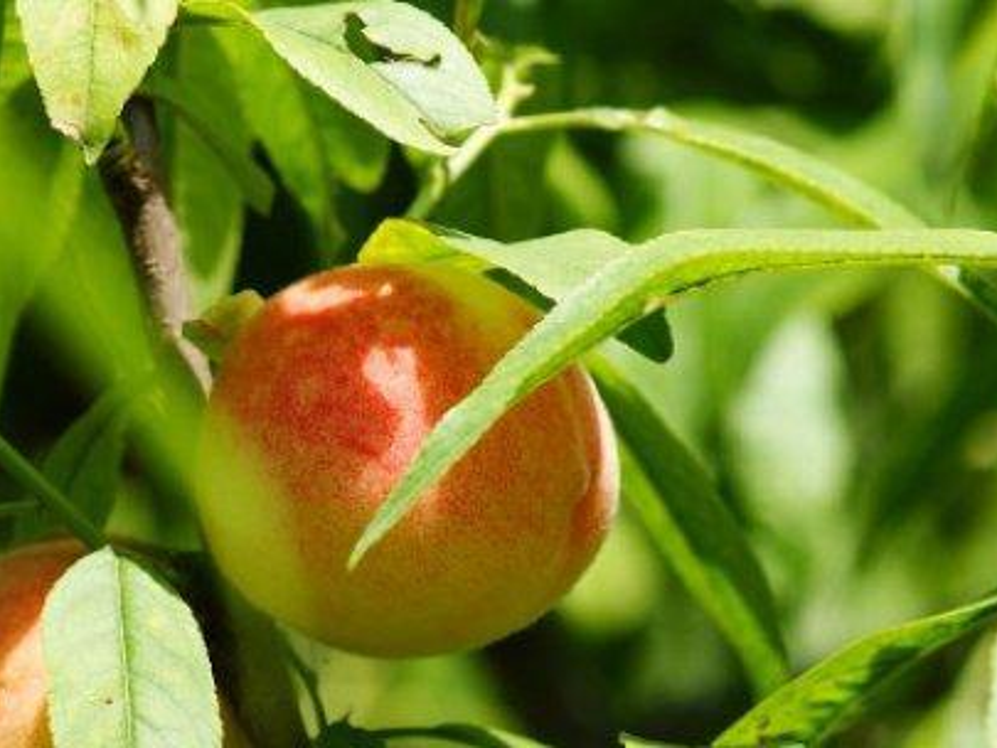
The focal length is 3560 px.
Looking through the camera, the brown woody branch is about 21.3in away.
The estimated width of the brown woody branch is 0.3in.
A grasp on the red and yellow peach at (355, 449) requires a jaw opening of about 2.4in.
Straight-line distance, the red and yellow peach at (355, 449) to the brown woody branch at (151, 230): 2.0in.
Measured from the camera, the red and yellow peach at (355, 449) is 20.3in away.
